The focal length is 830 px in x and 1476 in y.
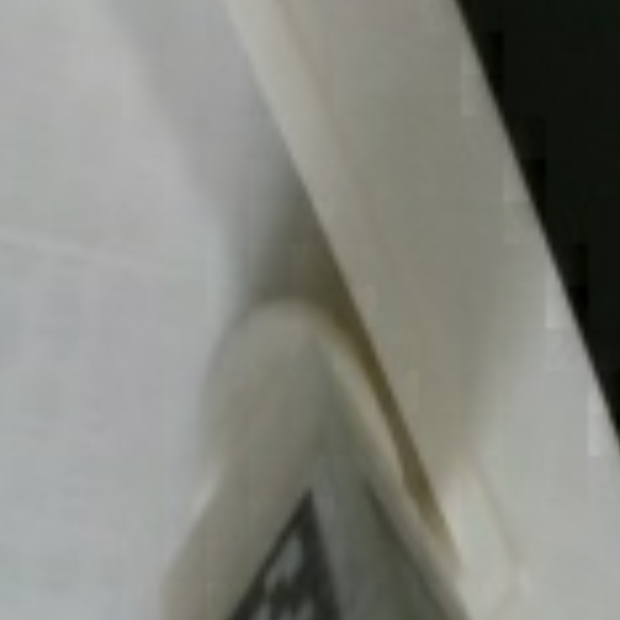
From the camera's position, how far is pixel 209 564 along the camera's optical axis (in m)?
0.111

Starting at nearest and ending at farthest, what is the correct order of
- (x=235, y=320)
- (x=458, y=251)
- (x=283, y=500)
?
(x=283, y=500) → (x=458, y=251) → (x=235, y=320)

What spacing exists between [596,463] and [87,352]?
0.285 feet

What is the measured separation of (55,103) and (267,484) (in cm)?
5.9

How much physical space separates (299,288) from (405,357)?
0.028m

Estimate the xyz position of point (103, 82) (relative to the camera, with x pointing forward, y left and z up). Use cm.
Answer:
(14.3, 3.5, 2.1)

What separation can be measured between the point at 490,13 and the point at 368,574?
8.7 centimetres

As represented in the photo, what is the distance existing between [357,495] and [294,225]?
6.2cm

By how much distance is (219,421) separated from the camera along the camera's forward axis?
0.144m

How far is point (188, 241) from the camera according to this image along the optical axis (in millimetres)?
147

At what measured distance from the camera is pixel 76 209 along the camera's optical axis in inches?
5.69

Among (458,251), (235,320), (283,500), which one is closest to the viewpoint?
(283,500)

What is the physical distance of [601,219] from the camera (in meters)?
0.157

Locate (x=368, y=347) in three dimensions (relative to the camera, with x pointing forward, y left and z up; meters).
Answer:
(0.142, -0.010, -0.004)

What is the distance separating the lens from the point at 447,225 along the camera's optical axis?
0.412 feet

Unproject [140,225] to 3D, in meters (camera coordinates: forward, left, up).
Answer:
(0.146, 0.029, 0.008)

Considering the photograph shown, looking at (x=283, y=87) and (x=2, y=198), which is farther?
(x=2, y=198)

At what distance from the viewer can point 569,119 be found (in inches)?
6.07

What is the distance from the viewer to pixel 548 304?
0.423ft

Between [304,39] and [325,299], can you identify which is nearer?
[304,39]

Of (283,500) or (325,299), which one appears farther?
(325,299)

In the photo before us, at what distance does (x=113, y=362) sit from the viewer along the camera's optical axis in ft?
0.486

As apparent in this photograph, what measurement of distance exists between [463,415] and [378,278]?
19mm
